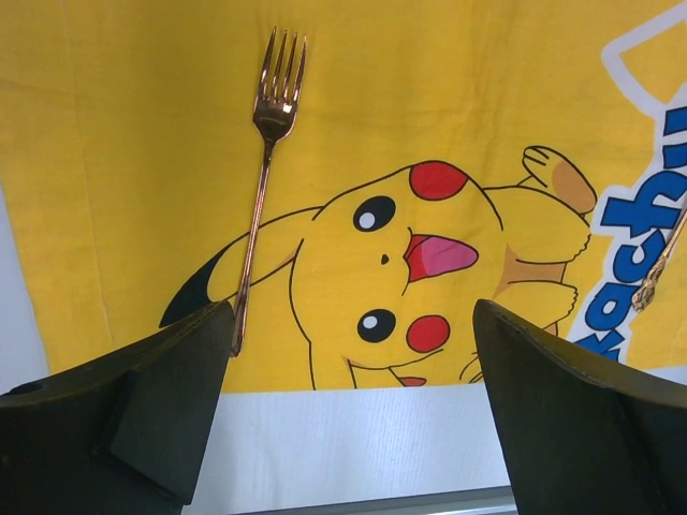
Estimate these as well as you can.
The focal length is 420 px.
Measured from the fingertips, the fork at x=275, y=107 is 14 cm away.
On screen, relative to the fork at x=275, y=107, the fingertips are lower.
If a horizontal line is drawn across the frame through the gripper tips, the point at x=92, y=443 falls below it.
